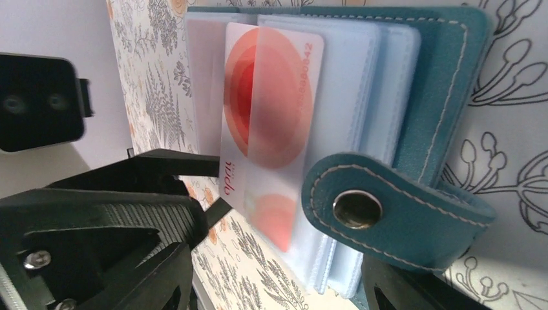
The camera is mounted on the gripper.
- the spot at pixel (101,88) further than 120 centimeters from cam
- no
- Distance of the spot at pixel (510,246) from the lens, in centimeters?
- 6.4 centimeters
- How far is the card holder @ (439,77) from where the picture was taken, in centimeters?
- 6.4 centimeters
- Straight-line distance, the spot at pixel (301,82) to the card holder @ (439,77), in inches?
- 1.5 inches
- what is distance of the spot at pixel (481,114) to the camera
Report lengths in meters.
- 0.063 meters
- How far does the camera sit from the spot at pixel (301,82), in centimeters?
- 8.8 centimeters
